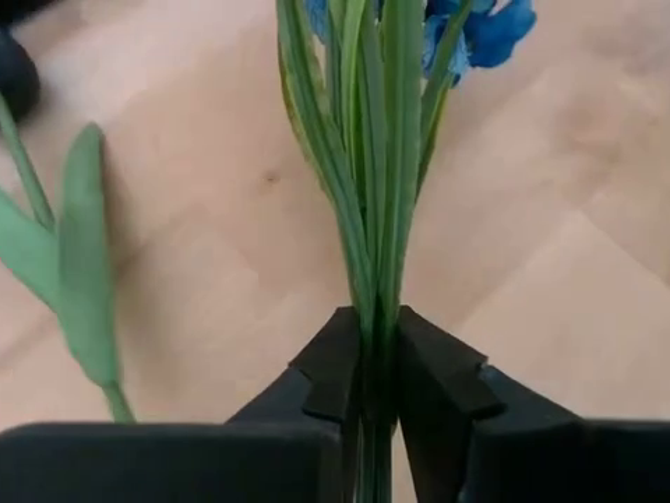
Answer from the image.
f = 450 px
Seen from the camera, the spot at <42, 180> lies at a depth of 16.0 centimeters.
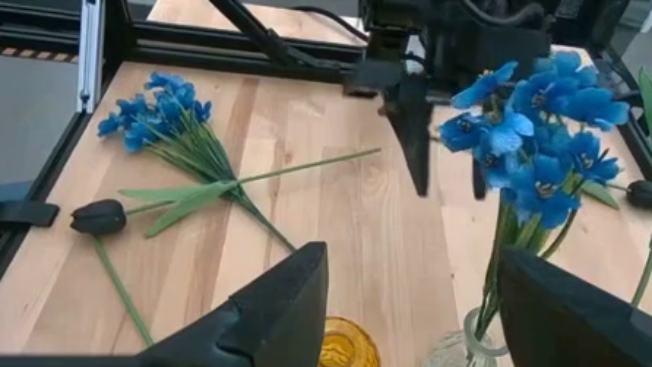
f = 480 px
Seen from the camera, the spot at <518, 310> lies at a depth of 9.0 centimeters.
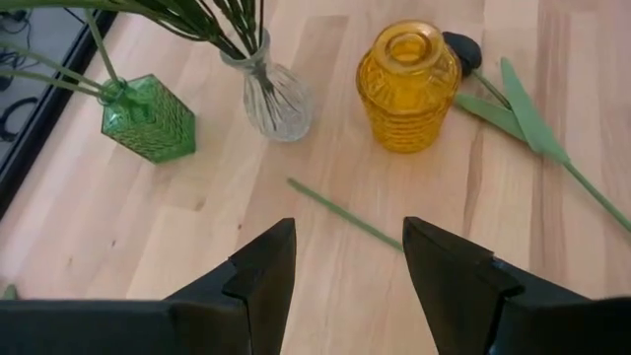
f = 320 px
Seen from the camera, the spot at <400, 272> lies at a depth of 24.8 centimeters.
